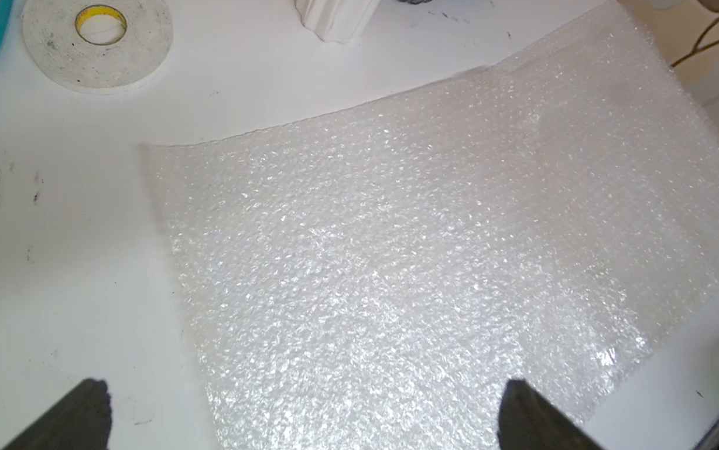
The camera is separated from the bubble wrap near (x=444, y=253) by 0.388 m.
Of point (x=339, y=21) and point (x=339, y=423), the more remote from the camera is point (x=339, y=21).
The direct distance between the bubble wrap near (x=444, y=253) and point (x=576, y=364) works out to 0.155 m.
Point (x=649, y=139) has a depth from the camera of 0.544 m.
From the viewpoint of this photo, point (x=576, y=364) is 0.413 m away.
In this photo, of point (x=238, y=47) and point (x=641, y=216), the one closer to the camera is point (x=238, y=47).
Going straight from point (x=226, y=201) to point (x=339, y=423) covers 0.184 m.
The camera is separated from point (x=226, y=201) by 0.320 m.
